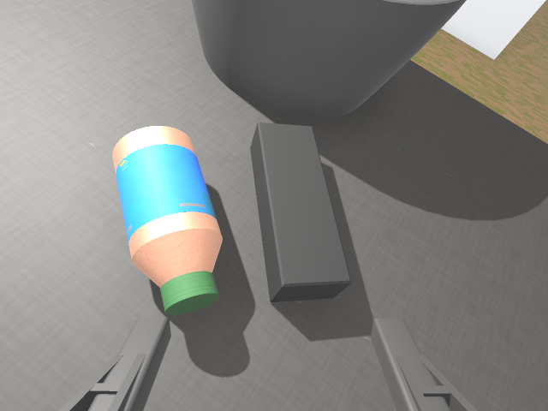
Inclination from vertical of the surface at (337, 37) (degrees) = 11
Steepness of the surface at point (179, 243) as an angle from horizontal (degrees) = 32
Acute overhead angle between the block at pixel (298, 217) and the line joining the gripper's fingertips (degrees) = 82
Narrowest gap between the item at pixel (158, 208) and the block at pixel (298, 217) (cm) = 3
